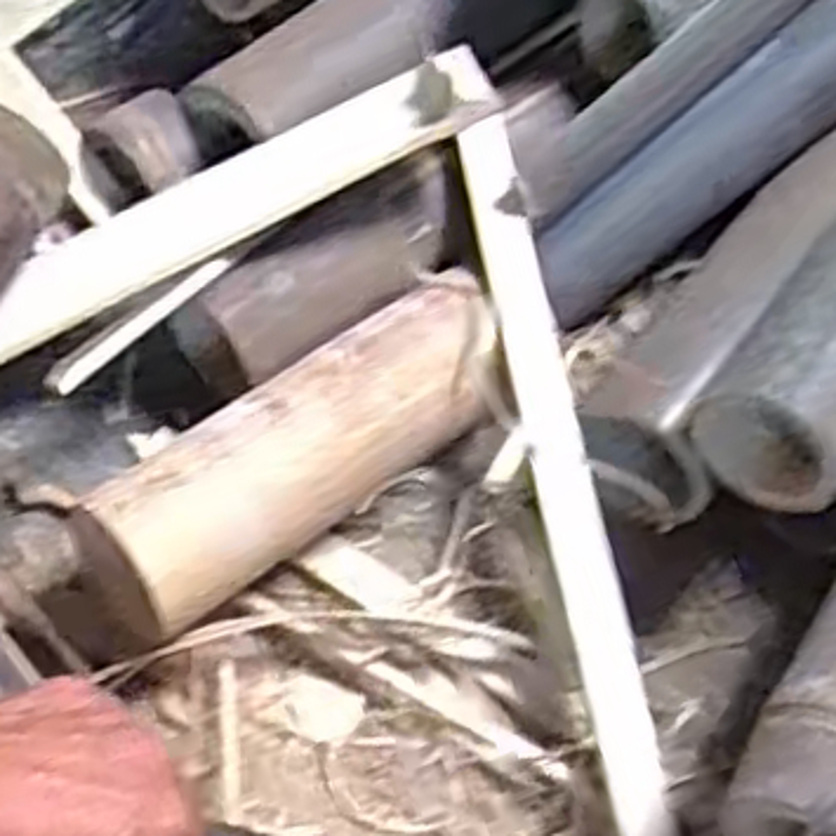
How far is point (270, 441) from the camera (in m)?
0.608
